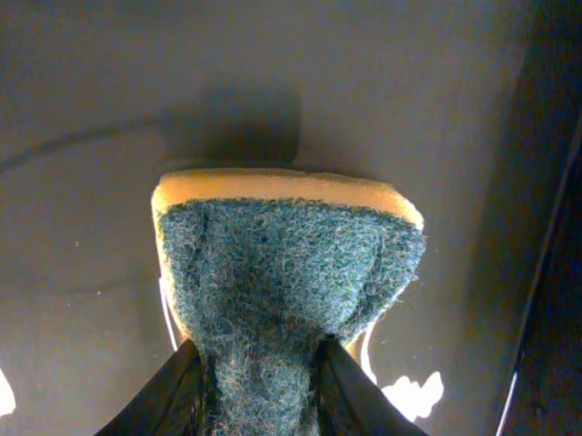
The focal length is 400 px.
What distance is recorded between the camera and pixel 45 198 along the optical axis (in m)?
0.09

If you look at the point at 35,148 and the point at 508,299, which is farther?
the point at 508,299

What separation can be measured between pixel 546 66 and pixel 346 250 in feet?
0.23

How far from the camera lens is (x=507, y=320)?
0.11m

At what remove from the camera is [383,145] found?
9.8 cm

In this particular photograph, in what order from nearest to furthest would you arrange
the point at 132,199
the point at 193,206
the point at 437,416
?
the point at 193,206
the point at 132,199
the point at 437,416

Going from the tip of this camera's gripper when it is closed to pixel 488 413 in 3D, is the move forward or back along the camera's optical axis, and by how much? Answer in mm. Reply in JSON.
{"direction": "forward", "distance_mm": 25}

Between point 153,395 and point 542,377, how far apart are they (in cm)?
10.3

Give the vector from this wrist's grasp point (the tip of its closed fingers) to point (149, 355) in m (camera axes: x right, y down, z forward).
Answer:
(-0.030, 0.003, 0.007)

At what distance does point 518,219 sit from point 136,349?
0.11 meters

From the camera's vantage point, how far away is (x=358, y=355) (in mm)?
109

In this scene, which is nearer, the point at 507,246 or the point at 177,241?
the point at 177,241

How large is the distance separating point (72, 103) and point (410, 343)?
0.11m

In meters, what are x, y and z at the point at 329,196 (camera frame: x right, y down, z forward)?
(0.007, -0.004, 0.078)

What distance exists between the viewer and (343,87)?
9.4cm

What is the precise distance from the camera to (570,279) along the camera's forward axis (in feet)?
0.34

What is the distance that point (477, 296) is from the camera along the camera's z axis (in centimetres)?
11.0

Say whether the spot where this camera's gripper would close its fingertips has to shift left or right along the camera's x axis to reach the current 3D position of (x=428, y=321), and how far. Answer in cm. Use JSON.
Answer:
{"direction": "right", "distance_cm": 4.5}

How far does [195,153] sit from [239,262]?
3.2 centimetres

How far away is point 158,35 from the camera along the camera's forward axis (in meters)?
0.09

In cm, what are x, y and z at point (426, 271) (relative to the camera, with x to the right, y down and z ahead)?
(3.6, 1.4, 10.7)

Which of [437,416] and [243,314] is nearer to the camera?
[243,314]

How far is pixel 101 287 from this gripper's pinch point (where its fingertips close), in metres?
0.04

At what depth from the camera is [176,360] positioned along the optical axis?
7.7cm

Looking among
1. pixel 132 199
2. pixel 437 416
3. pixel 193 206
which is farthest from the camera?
pixel 437 416

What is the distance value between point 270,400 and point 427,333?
0.05 m

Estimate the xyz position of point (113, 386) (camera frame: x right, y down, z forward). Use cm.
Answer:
(-4.8, 4.6, 10.3)
